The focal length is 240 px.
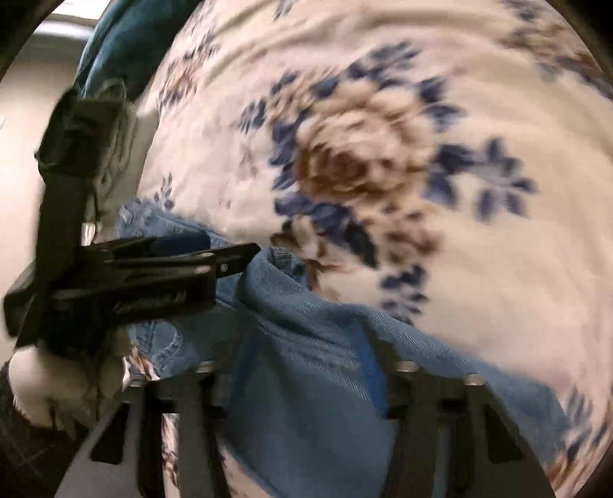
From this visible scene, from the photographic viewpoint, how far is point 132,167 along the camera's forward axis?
35.8 cm

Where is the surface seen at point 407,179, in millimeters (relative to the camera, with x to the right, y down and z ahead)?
(71, -56, 144)

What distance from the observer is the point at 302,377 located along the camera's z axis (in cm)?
14.1

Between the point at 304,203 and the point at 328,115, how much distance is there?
85mm

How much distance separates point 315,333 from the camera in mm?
145

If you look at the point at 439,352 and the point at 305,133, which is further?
the point at 305,133

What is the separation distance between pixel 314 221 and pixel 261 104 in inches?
6.38

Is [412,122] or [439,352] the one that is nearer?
[439,352]

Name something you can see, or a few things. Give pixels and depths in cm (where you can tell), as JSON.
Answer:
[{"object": "jeans", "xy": [307, 383], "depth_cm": 13.8}, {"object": "teal cushion", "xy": [123, 42]}]

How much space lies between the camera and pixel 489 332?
11.4 cm

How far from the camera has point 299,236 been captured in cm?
18.2

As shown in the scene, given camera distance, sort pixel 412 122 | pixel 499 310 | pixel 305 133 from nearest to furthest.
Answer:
1. pixel 499 310
2. pixel 412 122
3. pixel 305 133

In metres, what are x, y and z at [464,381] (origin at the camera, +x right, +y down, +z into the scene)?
(0.064, 0.048, 0.069)

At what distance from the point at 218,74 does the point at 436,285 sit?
1.314 feet

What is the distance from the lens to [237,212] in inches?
8.73

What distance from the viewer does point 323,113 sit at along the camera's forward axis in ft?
0.596

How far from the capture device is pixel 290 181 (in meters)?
0.194

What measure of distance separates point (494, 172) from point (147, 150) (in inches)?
21.47
